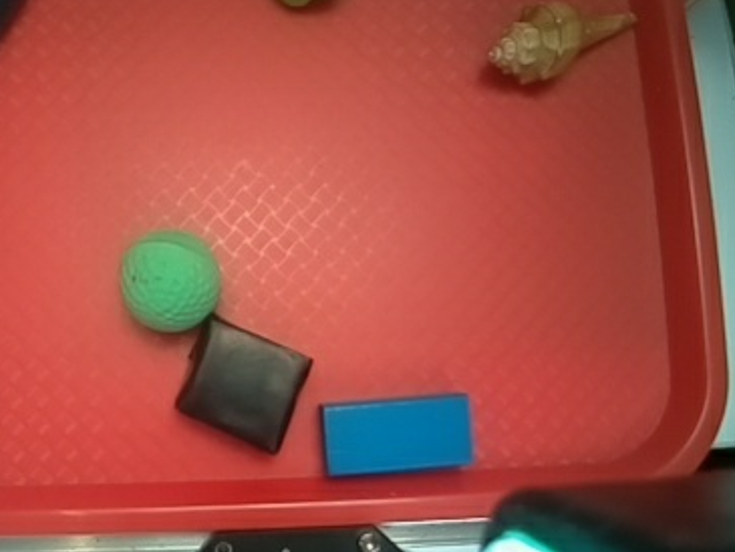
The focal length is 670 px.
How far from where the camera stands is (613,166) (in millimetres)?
328

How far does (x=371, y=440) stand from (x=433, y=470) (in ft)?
0.107

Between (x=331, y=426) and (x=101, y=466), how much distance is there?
0.098 metres

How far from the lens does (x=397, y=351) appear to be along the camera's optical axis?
29.2 cm

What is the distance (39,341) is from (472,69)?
0.747ft

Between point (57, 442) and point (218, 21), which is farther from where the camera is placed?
point (218, 21)

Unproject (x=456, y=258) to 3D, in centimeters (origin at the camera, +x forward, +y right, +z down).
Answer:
(30.5, 3.9, -0.7)

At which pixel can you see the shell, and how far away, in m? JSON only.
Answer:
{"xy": [554, 43], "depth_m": 0.303}

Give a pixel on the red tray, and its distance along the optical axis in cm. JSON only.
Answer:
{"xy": [236, 490], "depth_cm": 26.0}

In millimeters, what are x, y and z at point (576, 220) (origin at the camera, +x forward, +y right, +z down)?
(319, 93, -24)

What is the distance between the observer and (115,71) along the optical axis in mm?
289

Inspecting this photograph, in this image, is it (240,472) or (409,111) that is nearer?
(240,472)

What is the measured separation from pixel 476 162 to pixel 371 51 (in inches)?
2.70

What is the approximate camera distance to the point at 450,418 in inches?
10.92

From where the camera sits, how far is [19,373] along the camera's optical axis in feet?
0.843

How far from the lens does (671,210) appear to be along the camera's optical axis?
0.320m

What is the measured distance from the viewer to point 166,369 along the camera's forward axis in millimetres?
270

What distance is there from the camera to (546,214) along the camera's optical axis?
317mm
